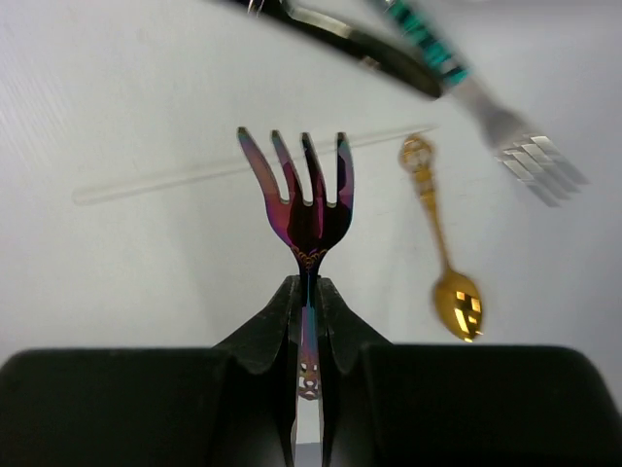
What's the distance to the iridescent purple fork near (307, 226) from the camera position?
126 millimeters
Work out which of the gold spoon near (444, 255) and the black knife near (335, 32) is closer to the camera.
the black knife
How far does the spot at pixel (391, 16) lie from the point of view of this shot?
204 millimeters
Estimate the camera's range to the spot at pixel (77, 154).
244 millimeters
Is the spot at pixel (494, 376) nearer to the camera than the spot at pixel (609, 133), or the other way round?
the spot at pixel (494, 376)
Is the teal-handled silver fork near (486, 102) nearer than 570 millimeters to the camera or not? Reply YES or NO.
YES
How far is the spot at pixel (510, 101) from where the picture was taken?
231 millimeters
